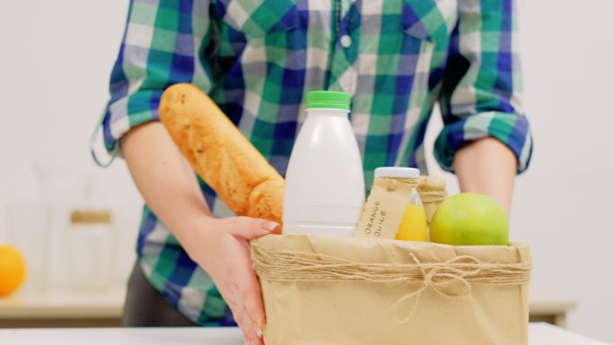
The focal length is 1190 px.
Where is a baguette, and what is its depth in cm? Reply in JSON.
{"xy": [221, 153], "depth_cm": 129.9}
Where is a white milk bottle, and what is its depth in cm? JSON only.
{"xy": [325, 170], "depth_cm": 115.9}
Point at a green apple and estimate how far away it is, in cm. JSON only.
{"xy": [469, 221], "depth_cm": 114.1}
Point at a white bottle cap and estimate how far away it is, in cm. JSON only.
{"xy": [397, 172], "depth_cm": 117.6}
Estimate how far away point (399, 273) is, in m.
1.113
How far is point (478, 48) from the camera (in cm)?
167.8
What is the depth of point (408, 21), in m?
1.582
